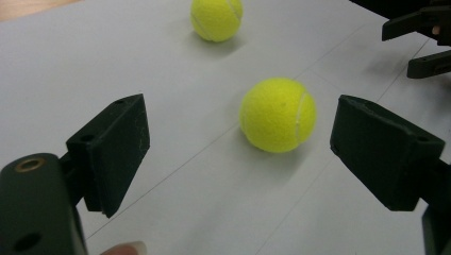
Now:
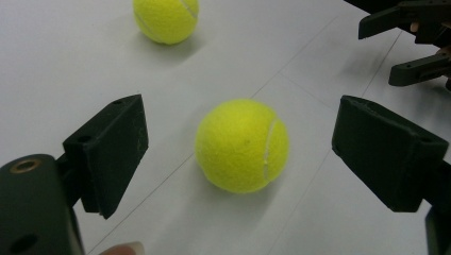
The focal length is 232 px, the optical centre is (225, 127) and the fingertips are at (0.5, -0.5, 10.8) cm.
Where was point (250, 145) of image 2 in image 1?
[286, 107]
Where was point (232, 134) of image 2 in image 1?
[272, 98]
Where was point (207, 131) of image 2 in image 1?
[252, 97]
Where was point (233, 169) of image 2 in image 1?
[271, 126]
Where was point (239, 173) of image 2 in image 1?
[276, 129]
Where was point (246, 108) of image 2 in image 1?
[283, 82]
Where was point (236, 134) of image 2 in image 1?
[275, 99]
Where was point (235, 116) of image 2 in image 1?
[275, 86]
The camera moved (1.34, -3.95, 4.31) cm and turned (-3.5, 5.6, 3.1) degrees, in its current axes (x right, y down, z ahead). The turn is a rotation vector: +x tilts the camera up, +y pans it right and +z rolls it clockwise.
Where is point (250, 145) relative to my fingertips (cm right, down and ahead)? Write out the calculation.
Same point in image 1: (286, 107)
Lens distortion: small
With the camera's turn undone = (286, 107) rotated by (3.5, -5.6, -3.1) degrees = (261, 91)
Shift in y = 91 - 145 = -54 px
Pixels from centre = 91 - 127 = -36 px
Depth = (focal length × move down - pixels from centre × move ahead) / shift = (232 × (-3.95) - (-36) × 4.31) / (-54) = (-916.4 - (-155.16)) / (-54) = -761.24 / (-54) = 14.1 cm
Right of the camera = (x - centre x) × depth / focal length = (250 - 225) × 14.1 / 232 = 1.5 cm
Down from the camera = (y - centre y) × depth / focal length = (145 - 127) × 14.1 / 232 = 1.1 cm
Offset = (right, down, depth) - fingertips = (1.5, 1.1, 14.1) - (0.5, -0.5, 10.8) = (1.0, 1.6, 3.3) cm
Is that point where the fingertips would close? no
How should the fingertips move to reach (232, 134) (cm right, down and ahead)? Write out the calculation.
Same point in image 1: (272, 98)
Lens distortion: small
With the camera's turn undone = (272, 98) rotated by (3.5, -5.6, -3.1) degrees = (247, 82)
Shift in y = 82 - 134 = -52 px
Pixels from centre = 82 - 127 = -45 px
Depth = (focal length × move down - pixels from centre × move ahead) / shift = (232 × (-3.95) - (-45) × 4.31) / (-52) = (-916.4 - (-193.95)) / (-52) = -722.45 / (-52) = 13.9 cm
Right of the camera = (x - centre x) × depth / focal length = (232 - 225) × 13.9 / 232 = 0.4 cm
Down from the camera = (y - centre y) × depth / focal length = (134 - 127) × 13.9 / 232 = 0.4 cm
Offset = (right, down, depth) - fingertips = (0.4, 0.4, 13.9) - (0.5, -0.5, 10.8) = (-0.1, 0.9, 3.1) cm
Is that point where the fingertips would close? no
